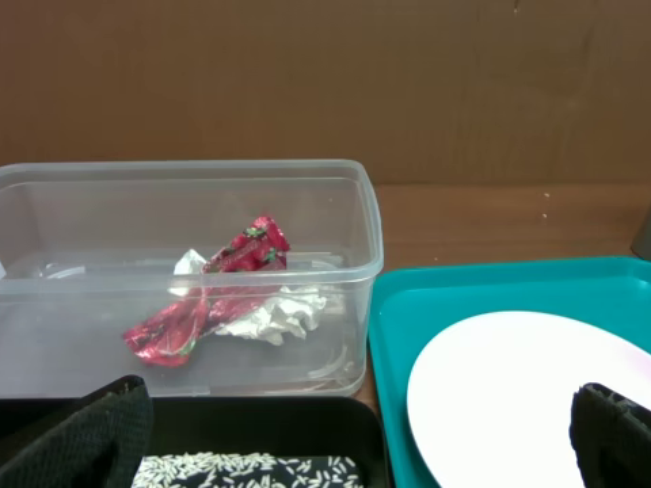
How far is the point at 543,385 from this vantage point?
28.0cm

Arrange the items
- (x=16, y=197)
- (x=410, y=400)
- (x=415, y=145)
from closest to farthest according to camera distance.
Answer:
(x=410, y=400), (x=16, y=197), (x=415, y=145)

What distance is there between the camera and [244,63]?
1.809ft

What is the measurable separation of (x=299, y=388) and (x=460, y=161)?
16.69 inches

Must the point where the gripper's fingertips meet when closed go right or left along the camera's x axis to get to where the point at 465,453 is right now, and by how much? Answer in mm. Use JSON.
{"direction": "right", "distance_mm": 73}

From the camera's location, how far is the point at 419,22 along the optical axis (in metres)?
0.513

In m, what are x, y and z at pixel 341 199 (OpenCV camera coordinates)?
(0.015, -0.040, 0.404)

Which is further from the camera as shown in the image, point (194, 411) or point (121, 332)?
point (121, 332)

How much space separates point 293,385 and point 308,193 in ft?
0.586

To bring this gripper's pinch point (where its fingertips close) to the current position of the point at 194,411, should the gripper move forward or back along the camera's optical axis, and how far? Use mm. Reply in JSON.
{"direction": "forward", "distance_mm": 155}

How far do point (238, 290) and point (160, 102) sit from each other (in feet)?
1.403

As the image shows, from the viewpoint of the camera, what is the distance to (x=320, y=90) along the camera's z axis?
562mm

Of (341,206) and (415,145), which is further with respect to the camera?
(415,145)

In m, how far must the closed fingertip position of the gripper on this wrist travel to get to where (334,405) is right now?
0.161

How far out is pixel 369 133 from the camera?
0.587 meters

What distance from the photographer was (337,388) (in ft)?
0.970

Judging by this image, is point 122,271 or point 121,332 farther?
point 122,271

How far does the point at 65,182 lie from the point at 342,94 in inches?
12.79

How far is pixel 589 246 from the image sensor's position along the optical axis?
0.464 metres

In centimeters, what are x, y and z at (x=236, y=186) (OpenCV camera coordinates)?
(-7.9, -5.2, 40.5)

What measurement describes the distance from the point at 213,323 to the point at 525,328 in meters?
0.225

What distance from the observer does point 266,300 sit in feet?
0.870

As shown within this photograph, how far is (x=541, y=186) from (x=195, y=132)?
1.589 feet

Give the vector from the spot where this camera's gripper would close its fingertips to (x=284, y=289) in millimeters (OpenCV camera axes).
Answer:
(-30, -9, 155)

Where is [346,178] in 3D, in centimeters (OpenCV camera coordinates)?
(1.9, -5.8, 39.2)

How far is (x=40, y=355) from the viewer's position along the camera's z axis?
0.298m

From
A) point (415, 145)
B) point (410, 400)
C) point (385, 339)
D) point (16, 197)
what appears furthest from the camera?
point (415, 145)
